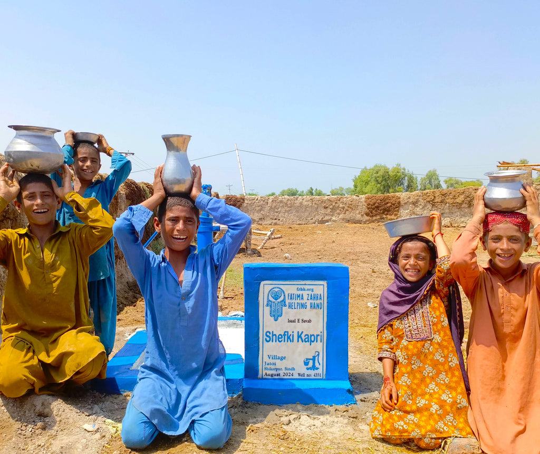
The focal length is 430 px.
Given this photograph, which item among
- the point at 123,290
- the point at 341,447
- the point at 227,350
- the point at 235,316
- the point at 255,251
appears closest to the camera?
the point at 341,447

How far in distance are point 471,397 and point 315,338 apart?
1100 mm

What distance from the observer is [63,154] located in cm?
301

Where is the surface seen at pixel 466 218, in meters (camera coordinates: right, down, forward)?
(6.94, -0.29, 15.23)

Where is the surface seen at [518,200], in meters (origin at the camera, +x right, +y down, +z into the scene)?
(1.48, -0.16, 2.57)

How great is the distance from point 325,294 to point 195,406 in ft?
3.98

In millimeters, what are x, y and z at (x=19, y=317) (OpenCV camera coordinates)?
(-1686, 608, 2898)

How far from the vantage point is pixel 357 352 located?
4.41 meters

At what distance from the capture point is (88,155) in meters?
3.46

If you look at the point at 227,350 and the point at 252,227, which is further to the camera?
the point at 252,227

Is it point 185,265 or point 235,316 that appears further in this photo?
point 235,316

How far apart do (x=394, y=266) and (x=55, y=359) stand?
7.58 feet

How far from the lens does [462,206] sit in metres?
15.2

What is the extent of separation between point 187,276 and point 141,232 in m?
0.41

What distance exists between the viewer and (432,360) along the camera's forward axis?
273 cm

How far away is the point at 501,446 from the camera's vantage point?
7.79 feet

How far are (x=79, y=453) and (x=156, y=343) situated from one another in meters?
0.74

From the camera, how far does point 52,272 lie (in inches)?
114

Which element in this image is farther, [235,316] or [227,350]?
[235,316]

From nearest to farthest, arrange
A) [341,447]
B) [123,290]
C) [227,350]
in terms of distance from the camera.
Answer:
1. [341,447]
2. [227,350]
3. [123,290]

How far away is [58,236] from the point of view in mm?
3006

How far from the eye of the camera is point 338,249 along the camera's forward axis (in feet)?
38.2

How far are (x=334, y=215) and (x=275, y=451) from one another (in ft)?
47.7
